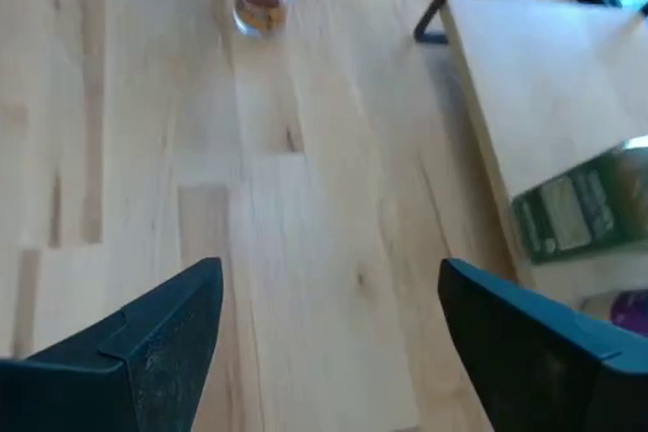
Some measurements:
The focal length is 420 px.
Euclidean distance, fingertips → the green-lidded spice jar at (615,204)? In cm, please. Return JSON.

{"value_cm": 15.5}

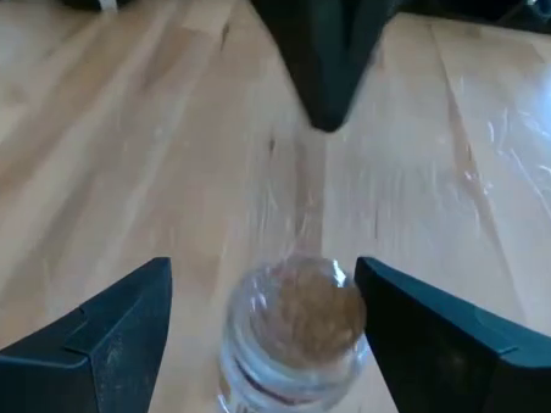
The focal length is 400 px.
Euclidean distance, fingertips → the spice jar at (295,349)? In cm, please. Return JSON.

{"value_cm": 2.2}

